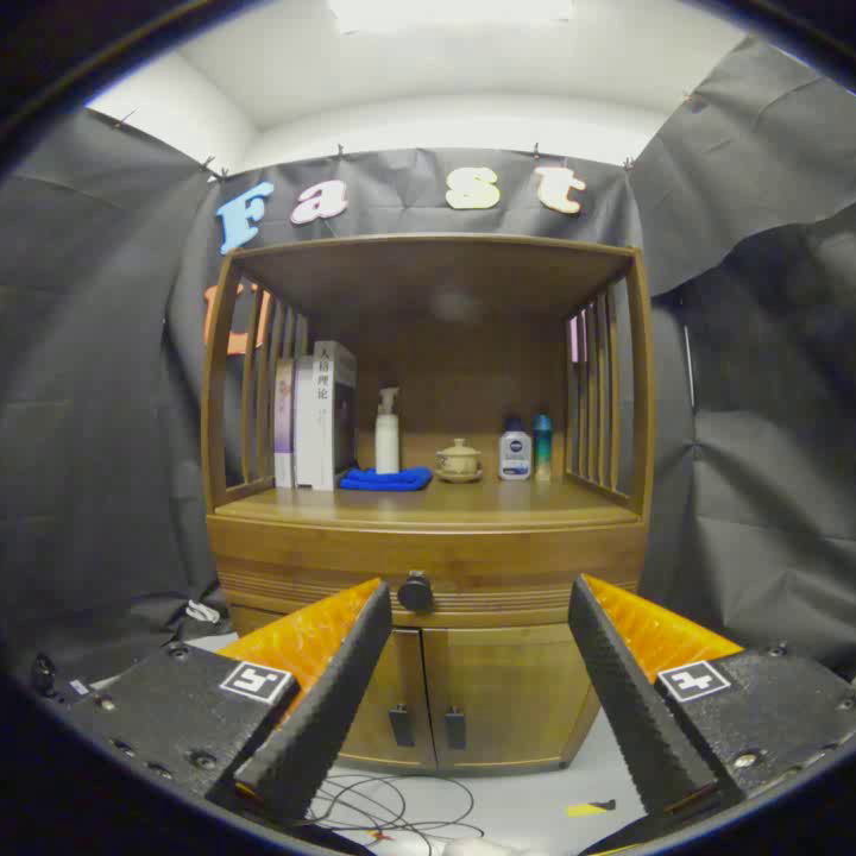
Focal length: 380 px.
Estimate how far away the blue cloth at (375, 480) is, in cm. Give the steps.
Real size ~ 14.4 cm
Edge pixels: (342, 481), (429, 479)
Apparent size = sqrt((429 - 342)**2 + (481 - 479)**2) = 87 px
Distance = focal length * real size / apparent size = 380 * 14.4 / 87 = 62.9 cm
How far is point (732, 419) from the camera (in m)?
0.87
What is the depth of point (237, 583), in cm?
37.1
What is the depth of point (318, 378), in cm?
56.6
